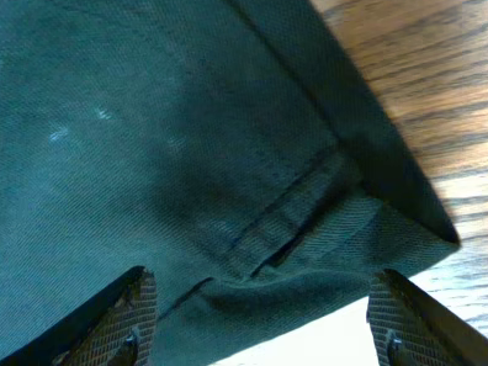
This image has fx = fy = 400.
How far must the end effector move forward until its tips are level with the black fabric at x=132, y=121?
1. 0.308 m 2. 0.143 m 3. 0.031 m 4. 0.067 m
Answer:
3
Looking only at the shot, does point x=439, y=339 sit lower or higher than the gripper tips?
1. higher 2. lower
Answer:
2
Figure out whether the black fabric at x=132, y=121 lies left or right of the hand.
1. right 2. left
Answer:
2
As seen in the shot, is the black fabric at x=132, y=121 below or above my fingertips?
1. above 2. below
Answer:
1
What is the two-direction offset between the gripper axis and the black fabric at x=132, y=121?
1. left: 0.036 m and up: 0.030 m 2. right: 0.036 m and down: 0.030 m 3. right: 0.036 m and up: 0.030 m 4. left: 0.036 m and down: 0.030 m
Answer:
1
